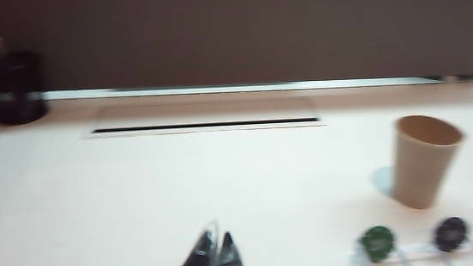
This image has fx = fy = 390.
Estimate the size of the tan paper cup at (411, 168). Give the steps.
True span ≈ 10.8 cm
Endpoints: (397, 200), (435, 119)
Span in the image = sqrt((435 - 397)^2 + (200 - 119)^2) = 89 px
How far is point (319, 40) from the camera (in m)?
0.745
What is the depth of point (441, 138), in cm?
47.1
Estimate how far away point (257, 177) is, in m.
0.516
